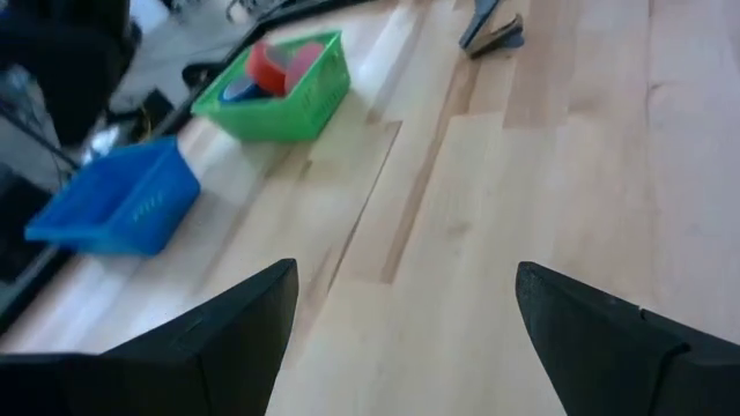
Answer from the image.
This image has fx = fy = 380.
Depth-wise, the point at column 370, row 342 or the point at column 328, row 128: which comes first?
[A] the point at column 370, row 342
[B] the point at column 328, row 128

A

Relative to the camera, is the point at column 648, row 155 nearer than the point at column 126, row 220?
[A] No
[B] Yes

B

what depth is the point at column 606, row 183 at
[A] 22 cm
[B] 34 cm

A

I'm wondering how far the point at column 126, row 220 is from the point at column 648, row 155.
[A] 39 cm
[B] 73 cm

A

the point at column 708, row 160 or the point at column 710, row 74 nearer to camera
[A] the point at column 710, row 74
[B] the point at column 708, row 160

B

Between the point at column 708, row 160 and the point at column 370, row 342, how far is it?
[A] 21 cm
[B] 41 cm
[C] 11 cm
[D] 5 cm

A

